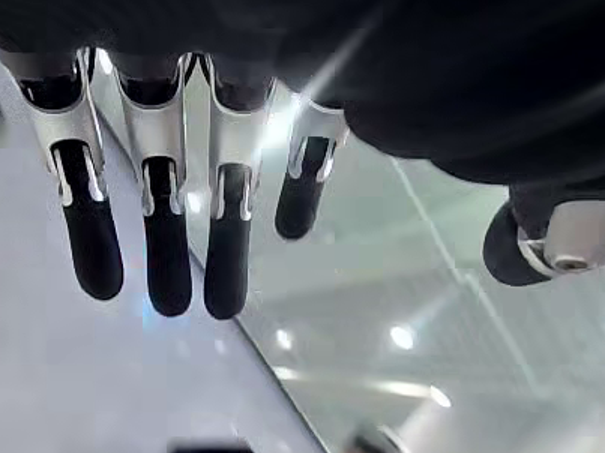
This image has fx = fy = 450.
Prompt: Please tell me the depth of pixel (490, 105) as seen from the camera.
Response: I'd say 7.1 centimeters.

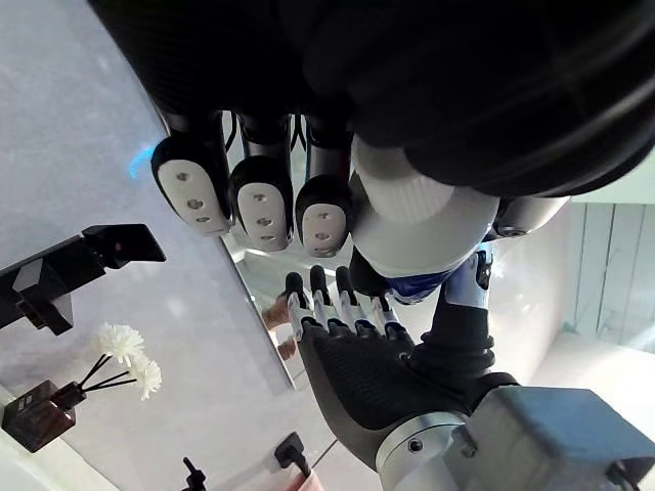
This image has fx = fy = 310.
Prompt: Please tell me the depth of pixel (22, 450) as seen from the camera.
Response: I'd say 26.5 centimeters.

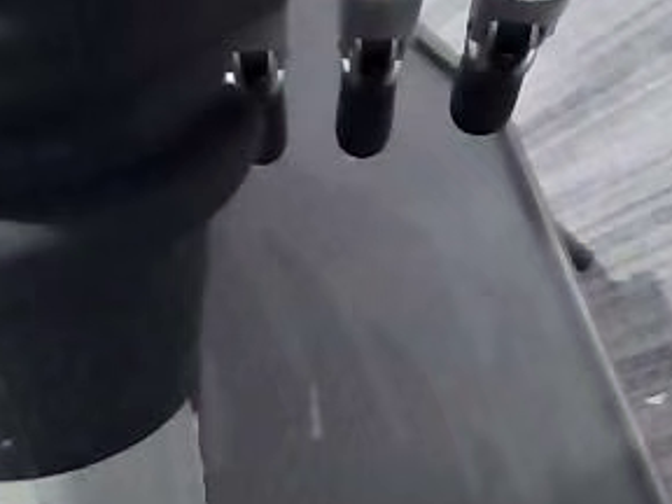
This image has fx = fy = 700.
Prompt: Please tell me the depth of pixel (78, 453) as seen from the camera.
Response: I'd say 6.3 centimeters.

